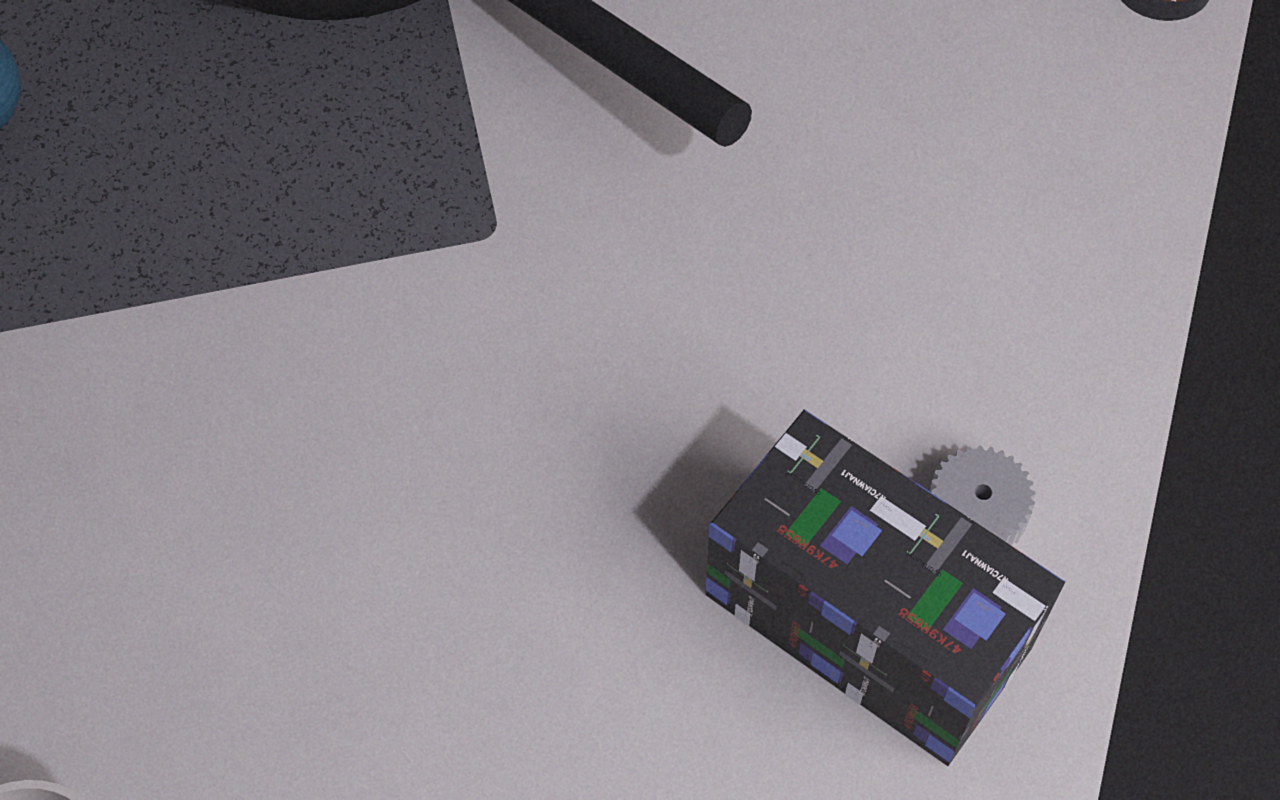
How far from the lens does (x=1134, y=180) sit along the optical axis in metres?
0.888

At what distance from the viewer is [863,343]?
0.849m

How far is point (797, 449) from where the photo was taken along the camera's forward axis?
74.1 cm

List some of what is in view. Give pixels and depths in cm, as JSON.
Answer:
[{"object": "box", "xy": [877, 585], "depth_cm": 71.4}]

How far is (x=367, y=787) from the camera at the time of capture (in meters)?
0.757

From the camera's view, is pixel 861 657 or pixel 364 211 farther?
pixel 364 211

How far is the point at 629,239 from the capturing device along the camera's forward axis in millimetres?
875

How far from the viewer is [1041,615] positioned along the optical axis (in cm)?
70.9

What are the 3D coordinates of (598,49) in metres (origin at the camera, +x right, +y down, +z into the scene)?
(-0.019, -0.158, 0.856)

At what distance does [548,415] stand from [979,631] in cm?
22.4

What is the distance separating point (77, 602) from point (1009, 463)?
395 millimetres

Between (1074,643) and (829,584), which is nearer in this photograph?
(829,584)

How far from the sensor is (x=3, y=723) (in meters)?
0.770

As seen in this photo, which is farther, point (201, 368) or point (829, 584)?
point (201, 368)

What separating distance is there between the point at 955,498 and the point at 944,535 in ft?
0.226

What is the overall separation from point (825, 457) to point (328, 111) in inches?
12.69

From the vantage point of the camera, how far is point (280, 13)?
0.928 m

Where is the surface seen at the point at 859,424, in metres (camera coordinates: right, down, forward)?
(0.096, 0.011, 0.830)
